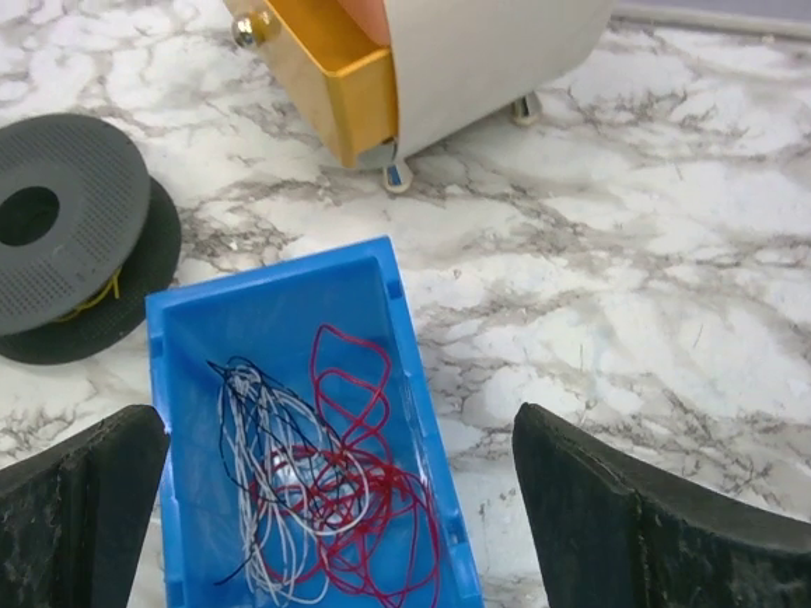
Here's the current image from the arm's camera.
Q1. Suppose the photo fades out column by column, beginning on the right. Is the blue bin at pixel (251, 314) gone before the middle of the picture?
A1. No.

Q2. Would the spool sit on the right once the photo is rotated through 180 degrees?
A2. Yes.

Q3. Sliding the spool straight sideways out of the frame, which way is the longer trip, left or right?
A3. Right.

Q4. When the blue bin at pixel (251, 314) is dragged toward the photo's centre, which side of it trails, left or right?
A4. Left.

